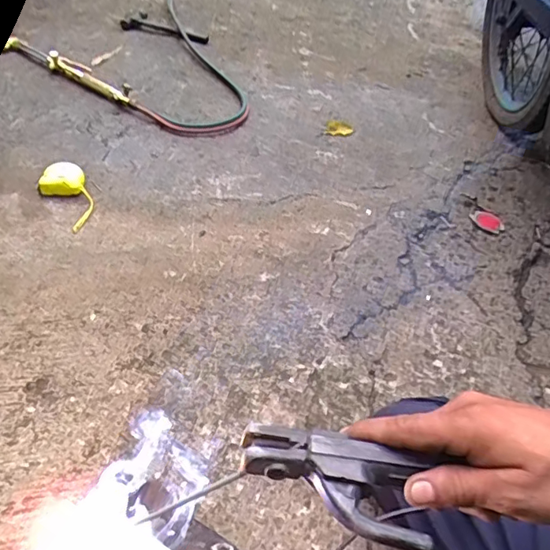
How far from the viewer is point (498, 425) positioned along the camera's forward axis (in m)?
0.298

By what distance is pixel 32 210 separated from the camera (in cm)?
107.8

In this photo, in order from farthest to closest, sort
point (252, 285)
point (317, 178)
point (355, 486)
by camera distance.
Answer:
point (317, 178)
point (252, 285)
point (355, 486)

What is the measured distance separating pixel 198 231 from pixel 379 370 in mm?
479

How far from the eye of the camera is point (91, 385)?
2.591ft

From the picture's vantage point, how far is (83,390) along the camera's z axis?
2.568 feet

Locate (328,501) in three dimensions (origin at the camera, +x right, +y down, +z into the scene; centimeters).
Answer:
(3.2, 13.3, 30.1)

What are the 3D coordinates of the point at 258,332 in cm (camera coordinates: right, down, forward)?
(-3.0, 10.1, 89.5)

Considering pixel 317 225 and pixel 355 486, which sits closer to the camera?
pixel 355 486

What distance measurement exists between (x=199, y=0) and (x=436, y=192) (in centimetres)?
141.8

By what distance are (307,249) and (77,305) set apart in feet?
1.522

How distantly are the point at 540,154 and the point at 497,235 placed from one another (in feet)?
1.406

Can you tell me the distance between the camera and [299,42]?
1.956 m

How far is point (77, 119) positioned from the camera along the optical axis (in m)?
1.369

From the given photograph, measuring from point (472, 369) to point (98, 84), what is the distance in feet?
4.047

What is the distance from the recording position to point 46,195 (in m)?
1.118

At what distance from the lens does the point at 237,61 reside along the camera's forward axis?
1.739 meters

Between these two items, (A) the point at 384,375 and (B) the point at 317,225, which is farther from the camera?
(B) the point at 317,225

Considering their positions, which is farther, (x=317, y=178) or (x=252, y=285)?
(x=317, y=178)

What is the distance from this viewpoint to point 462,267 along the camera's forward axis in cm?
108.9

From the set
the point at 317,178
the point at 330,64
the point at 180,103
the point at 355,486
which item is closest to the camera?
the point at 355,486

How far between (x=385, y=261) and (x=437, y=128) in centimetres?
74.3

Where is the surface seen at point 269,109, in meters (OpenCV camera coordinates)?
(-0.018, -0.495, 1.536)
